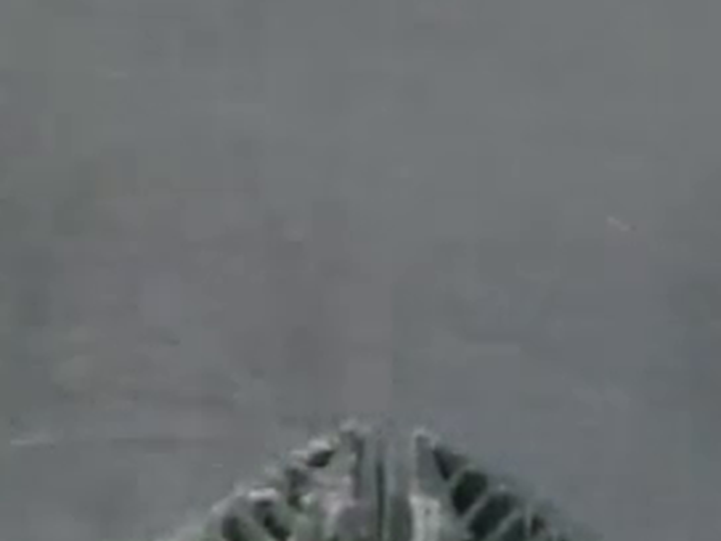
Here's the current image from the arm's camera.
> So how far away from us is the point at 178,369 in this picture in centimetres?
I'd estimate 20.6 cm.
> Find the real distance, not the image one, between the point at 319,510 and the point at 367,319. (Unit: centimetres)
That's roughly 9.0 cm.
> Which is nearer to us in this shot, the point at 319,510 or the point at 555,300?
Pretty sure it's the point at 319,510.
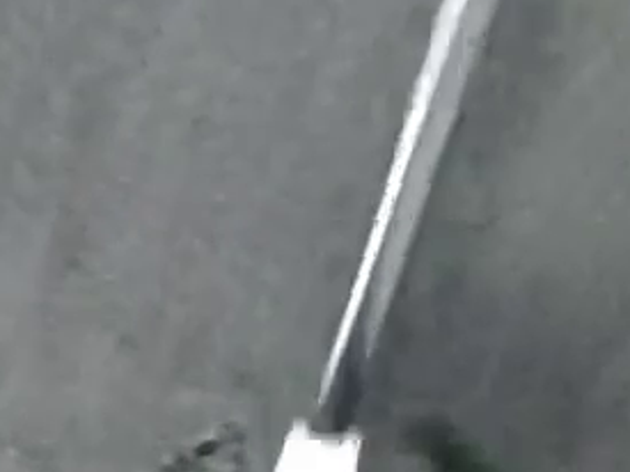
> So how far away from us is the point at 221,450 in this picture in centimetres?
I'd estimate 11.8 cm.
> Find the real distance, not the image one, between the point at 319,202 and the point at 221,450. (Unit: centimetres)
That's roughly 3.4 cm.
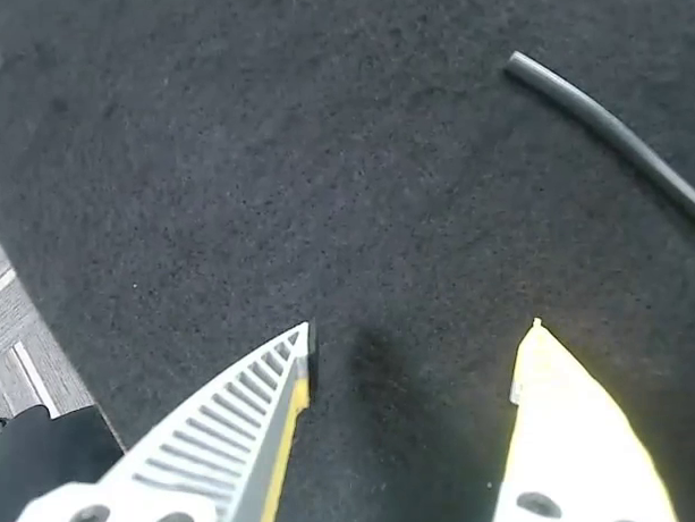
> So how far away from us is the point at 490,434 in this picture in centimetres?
I'd estimate 12.9 cm.
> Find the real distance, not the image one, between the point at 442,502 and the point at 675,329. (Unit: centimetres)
That's roughly 6.9 cm.
